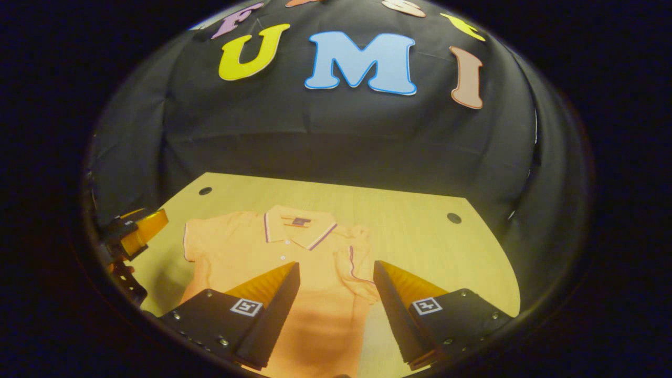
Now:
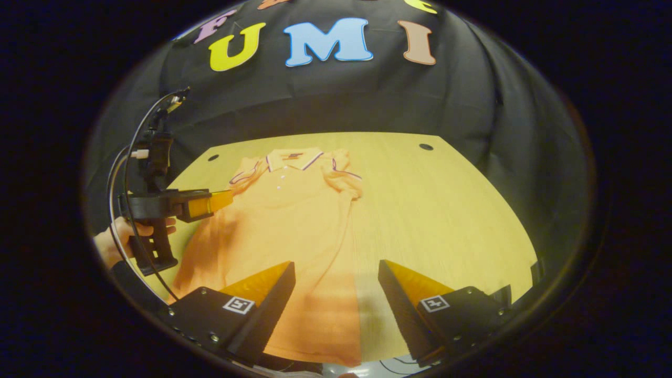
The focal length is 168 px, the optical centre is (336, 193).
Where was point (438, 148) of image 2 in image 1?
[466, 219]
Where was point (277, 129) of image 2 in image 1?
[284, 169]
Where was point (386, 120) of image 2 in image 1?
[414, 176]
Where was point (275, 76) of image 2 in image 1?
[289, 99]
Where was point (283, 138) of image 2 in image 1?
[289, 183]
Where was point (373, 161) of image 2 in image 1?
[397, 243]
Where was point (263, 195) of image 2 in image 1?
hidden
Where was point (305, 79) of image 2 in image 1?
[326, 109]
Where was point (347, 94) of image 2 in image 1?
[376, 139]
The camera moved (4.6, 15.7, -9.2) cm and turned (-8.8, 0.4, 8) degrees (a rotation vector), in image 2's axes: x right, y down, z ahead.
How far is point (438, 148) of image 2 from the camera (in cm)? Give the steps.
Match in image 1: (466, 219)
Lens distortion: too large to triangulate
Estimated depth ≈ 52.7 cm
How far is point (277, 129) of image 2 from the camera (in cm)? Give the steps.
Match in image 1: (284, 169)
Lens distortion: too large to triangulate
Estimated depth ≈ 66.4 cm
